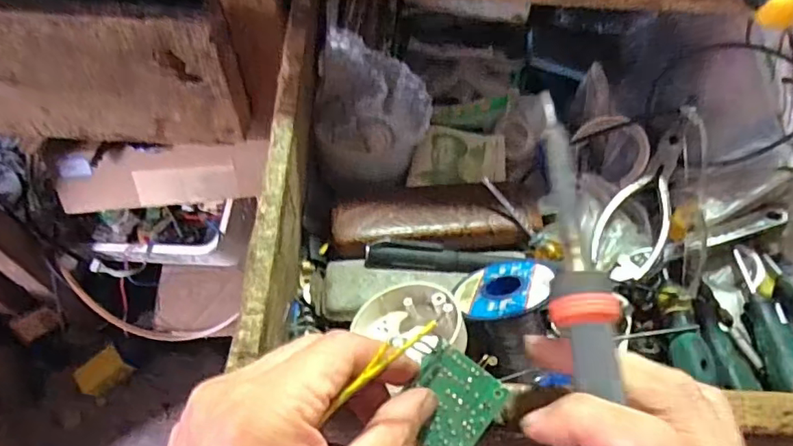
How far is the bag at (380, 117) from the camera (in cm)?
40.6
